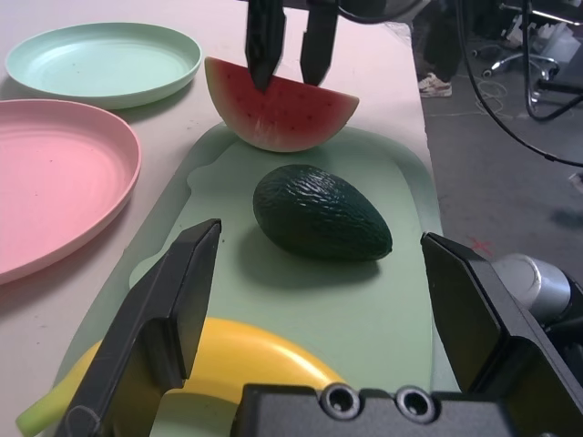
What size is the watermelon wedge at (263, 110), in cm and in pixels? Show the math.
Actual size: about 11.5 cm
Opposite edges: (210, 95), (338, 131)
Apparent size = sqrt((338 - 210)^2 + (131 - 95)^2) = 133 px
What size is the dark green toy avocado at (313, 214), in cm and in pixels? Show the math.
Actual size: about 9.9 cm
Opposite edges: (256, 189), (391, 248)
Apparent size = sqrt((391 - 256)^2 + (248 - 189)^2) = 147 px
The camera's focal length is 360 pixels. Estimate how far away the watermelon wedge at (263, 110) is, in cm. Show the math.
Depth = focal length * actual size / apparent size = 360 * 11.5 / 133 = 31.1 cm
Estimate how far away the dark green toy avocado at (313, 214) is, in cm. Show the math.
Depth = focal length * actual size / apparent size = 360 * 9.9 / 147 = 24.2 cm
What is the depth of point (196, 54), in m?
0.433
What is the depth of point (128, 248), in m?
0.251
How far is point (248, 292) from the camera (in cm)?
23.3
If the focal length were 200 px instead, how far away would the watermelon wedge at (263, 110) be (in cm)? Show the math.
Depth = focal length * actual size / apparent size = 200 * 11.5 / 133 = 17.3 cm
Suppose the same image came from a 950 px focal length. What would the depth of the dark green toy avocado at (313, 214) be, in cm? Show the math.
Depth = focal length * actual size / apparent size = 950 * 9.9 / 147 = 64.0 cm
